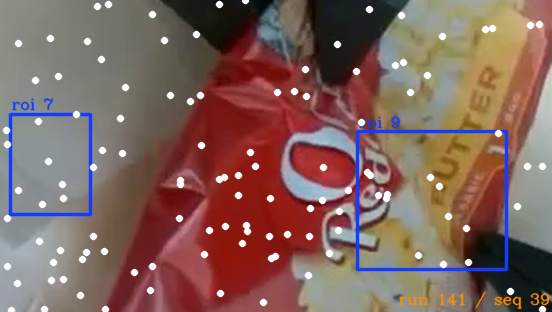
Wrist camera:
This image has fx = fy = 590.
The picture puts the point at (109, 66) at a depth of 11.1 cm.
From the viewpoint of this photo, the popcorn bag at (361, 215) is 10.7 cm away.
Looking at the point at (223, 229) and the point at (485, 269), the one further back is the point at (485, 269).
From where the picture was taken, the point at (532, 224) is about 15.6 cm away.
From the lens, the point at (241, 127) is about 9.3 cm away.
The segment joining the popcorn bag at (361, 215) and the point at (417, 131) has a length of 3.1 cm.
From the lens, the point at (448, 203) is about 13.3 cm away.
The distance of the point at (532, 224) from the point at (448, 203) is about 4.0 cm.
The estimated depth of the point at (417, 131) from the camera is 12.7 cm.
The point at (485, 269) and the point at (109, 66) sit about 9.6 cm from each other.
